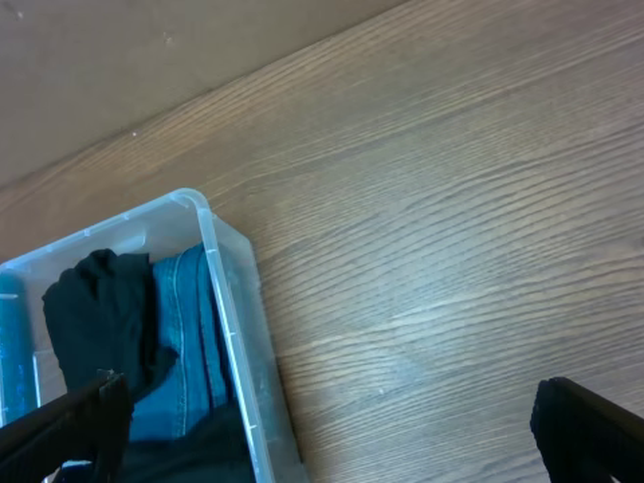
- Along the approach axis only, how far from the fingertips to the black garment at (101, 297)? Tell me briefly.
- About 312 millimeters along the axis.
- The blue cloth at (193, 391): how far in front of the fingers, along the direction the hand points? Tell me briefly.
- 277 millimeters or so.
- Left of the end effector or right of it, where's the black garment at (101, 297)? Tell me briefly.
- Should be left.
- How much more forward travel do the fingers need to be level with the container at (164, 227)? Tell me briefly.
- 360 millimeters forward.
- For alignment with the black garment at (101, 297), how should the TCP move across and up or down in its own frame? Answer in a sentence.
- It's 242 millimeters left and 170 millimeters down in the gripper's frame.
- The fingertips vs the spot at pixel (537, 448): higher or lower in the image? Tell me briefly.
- In the image, the fingertips appear higher than the spot at pixel (537, 448).
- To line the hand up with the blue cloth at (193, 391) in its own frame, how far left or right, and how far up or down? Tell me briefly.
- Shift 147 millimeters left and 263 millimeters down.
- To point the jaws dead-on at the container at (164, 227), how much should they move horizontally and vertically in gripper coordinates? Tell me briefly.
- Shift 184 millimeters left and 112 millimeters down.
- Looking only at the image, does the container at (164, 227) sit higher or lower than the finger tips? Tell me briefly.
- The container at (164, 227) is higher in the image.
